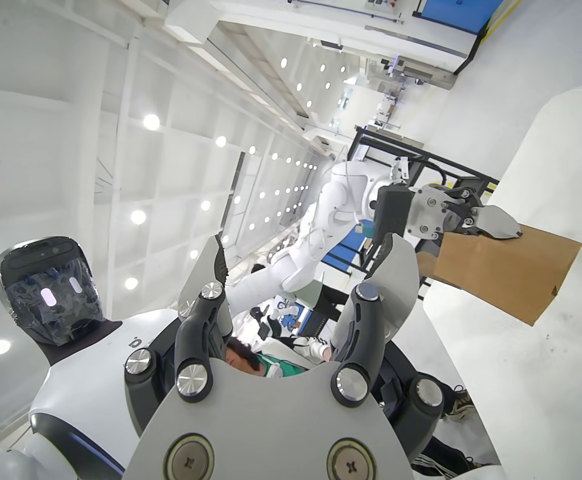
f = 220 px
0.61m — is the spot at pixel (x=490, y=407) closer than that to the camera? yes
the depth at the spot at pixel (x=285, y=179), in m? 6.41
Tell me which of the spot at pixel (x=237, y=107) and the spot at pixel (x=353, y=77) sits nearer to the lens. spot at pixel (x=237, y=107)
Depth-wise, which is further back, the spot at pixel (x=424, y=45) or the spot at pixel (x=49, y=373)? spot at pixel (x=424, y=45)
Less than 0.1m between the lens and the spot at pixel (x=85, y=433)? no
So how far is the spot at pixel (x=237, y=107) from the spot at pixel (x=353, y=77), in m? 3.09
